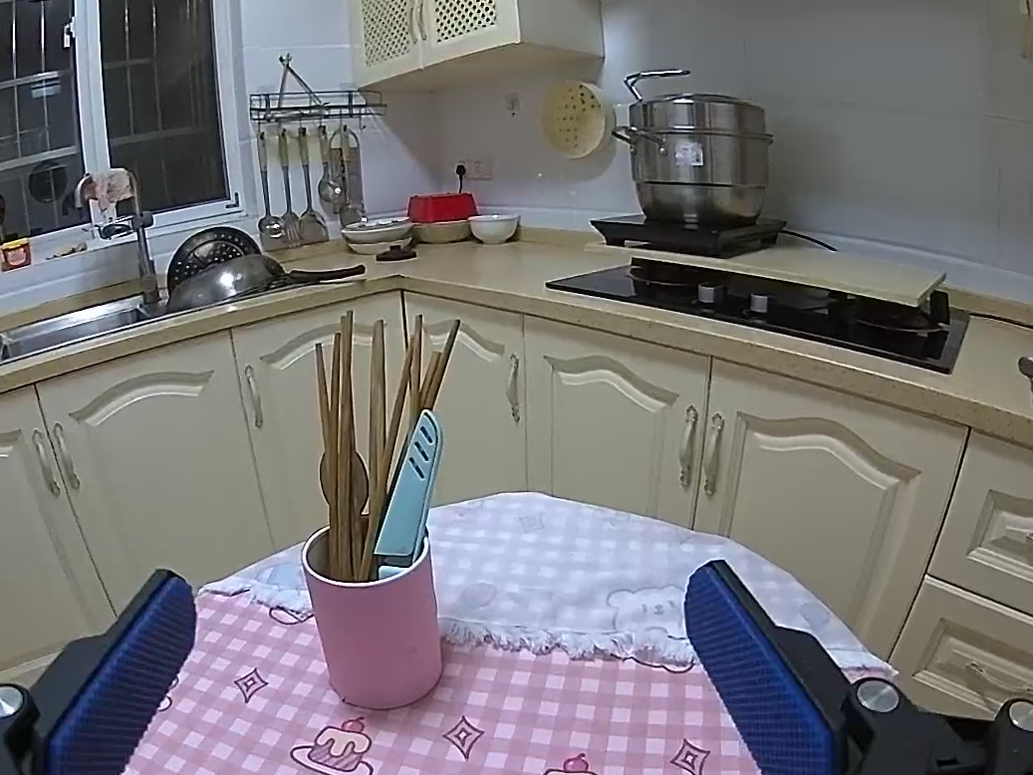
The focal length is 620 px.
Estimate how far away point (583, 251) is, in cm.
161.2
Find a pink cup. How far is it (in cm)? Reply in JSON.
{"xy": [378, 630], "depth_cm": 35.2}
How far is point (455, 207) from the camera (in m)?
1.90
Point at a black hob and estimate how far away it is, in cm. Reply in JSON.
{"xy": [925, 338], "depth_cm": 73.8}
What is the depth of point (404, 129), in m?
1.98
